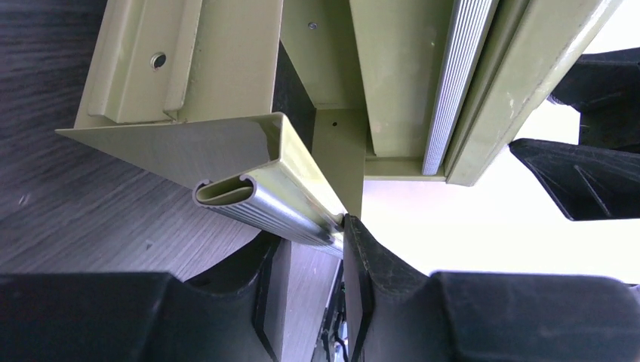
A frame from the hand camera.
Estimate the camera's range to the point at (186, 345). I need it in m.
=> 0.030
Estimate the true distance between the point at (137, 89) and the point at (432, 195). I need it in m.
=> 0.767
The point at (432, 195) — depth? I need it in m.
=> 0.778
